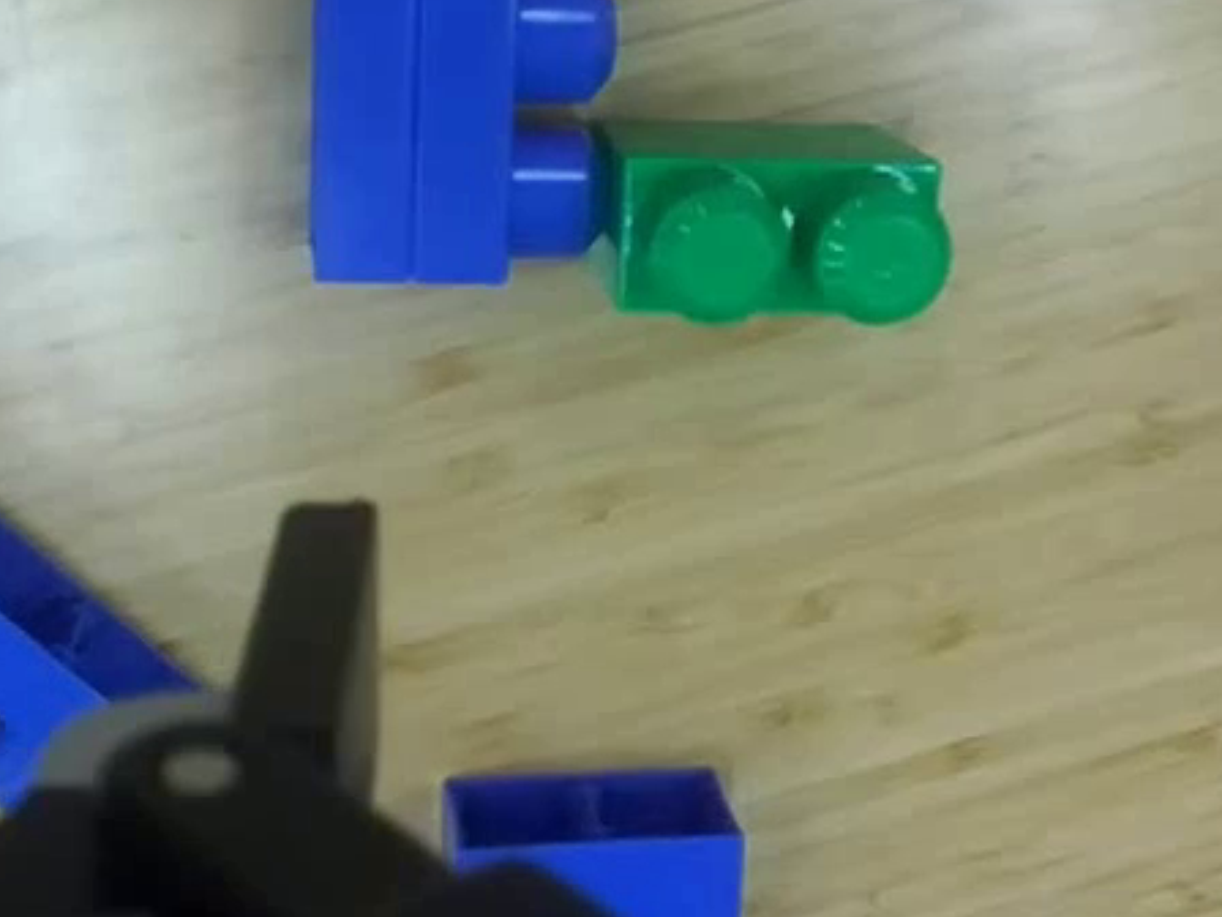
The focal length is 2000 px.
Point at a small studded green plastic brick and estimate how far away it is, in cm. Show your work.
Position in the image: (759, 219)
Endpoints: (602, 219), (946, 226)
Size in the image = √((946 − 602)² + (226 − 219)²) = 344 px
True size ≈ 6.6 cm
Depth = focal length × true size ÷ size in the image = 2000 × 6.6 ÷ 344 = 38.4 cm
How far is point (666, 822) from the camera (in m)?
0.455
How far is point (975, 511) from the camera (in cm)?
45.6
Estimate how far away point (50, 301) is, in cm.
41.2
